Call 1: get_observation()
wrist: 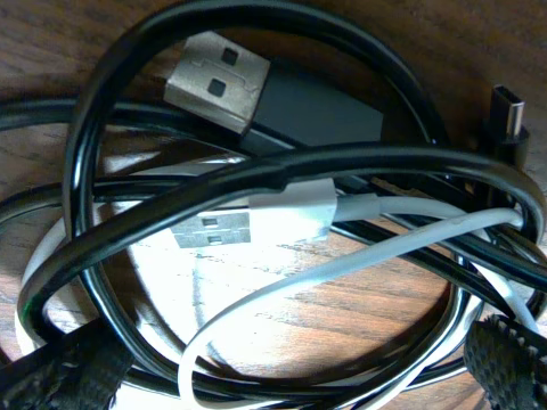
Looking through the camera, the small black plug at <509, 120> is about 68mm away.
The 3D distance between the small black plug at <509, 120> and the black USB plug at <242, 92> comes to 52mm.
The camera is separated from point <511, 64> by 65mm.
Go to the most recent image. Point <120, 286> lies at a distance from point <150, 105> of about 48mm.
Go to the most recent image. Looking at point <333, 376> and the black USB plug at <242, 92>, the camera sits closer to the black USB plug at <242, 92>.
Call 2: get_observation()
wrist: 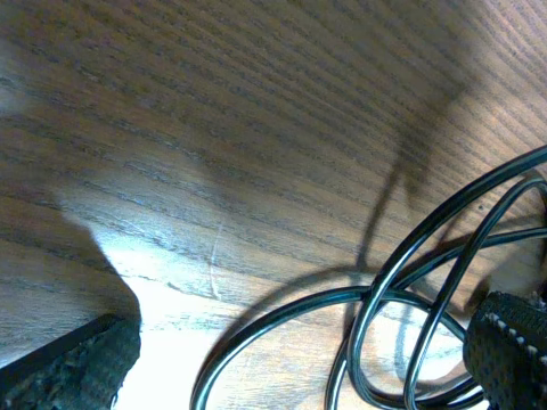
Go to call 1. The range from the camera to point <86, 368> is 82mm.
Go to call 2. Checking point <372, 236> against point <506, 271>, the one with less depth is point <372, 236>.
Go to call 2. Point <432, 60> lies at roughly 104mm from the camera.
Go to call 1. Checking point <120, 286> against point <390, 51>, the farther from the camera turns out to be point <120, 286>.
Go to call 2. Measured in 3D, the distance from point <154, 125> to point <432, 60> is 79mm.
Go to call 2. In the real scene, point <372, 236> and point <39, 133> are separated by 93mm, point to point.
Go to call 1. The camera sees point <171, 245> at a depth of 88mm.
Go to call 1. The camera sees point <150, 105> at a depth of 66mm.
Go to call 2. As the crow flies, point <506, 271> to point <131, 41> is 169mm.
